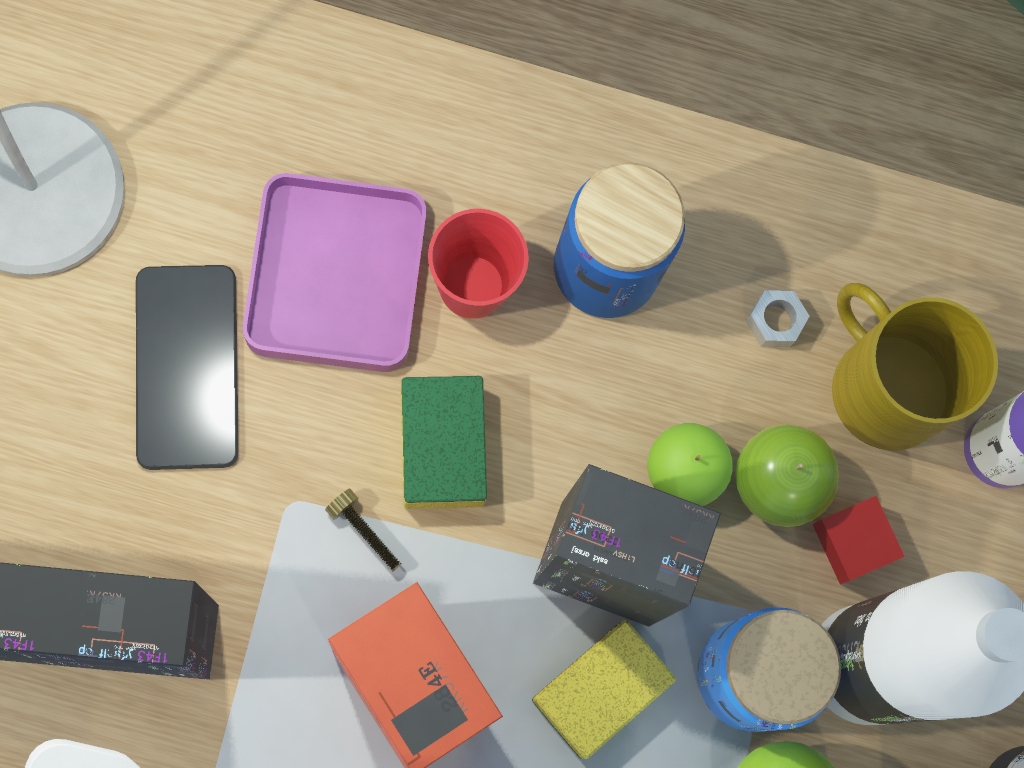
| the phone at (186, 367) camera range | 4.4 ft |
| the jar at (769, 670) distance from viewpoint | 4.0 ft |
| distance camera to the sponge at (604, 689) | 4.3 ft |
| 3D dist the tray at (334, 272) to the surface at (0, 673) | 1.2 ft |
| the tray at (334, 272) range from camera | 4.5 ft |
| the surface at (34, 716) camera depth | 4.3 ft |
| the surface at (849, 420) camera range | 4.5 ft |
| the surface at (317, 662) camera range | 4.3 ft |
